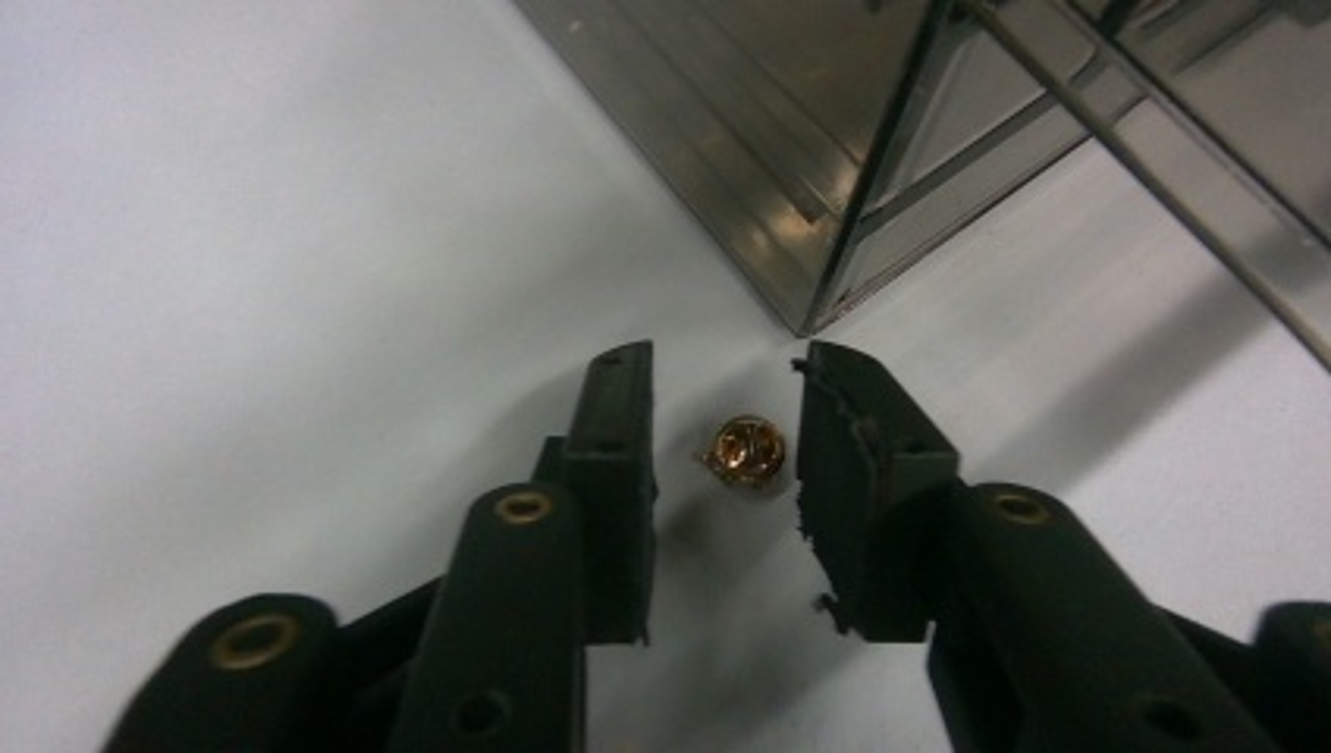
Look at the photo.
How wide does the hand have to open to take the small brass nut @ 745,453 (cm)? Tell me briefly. Something like 1.2 cm.
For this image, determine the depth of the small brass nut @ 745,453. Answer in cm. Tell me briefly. Estimated at 10.9 cm.
